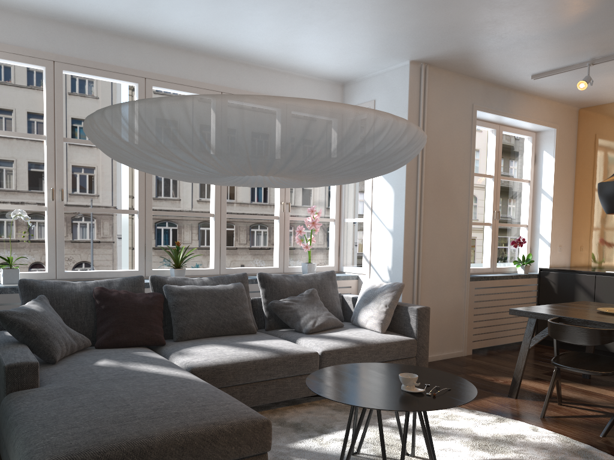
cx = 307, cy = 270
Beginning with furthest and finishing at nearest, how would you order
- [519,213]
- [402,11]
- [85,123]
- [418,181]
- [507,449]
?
1. [519,213]
2. [418,181]
3. [402,11]
4. [507,449]
5. [85,123]

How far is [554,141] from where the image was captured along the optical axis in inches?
242

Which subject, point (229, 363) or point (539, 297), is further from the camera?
point (539, 297)

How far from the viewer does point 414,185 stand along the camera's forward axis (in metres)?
4.89

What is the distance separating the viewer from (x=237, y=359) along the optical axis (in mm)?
3367

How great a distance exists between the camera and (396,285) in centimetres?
436

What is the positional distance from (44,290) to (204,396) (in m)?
1.64

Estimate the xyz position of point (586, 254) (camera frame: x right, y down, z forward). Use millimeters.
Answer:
(3336, -179, 6324)

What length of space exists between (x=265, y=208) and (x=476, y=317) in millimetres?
49129

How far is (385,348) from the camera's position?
4.02 metres

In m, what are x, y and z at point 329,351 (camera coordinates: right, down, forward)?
(0.16, 0.57, 3.73)

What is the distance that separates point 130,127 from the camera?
183 cm

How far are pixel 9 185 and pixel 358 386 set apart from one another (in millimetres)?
58752

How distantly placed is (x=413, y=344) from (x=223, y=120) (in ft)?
9.62

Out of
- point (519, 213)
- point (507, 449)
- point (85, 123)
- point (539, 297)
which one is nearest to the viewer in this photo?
point (85, 123)

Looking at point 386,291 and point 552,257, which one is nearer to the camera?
point 386,291

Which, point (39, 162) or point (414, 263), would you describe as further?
point (39, 162)

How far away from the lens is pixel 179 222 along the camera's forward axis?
175ft

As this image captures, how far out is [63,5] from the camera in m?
3.74

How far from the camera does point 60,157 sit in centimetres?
405

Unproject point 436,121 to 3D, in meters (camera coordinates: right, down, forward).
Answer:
(1.22, -1.40, 5.00)

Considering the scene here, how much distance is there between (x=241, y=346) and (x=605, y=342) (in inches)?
91.1

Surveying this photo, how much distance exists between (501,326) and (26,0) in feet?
17.1
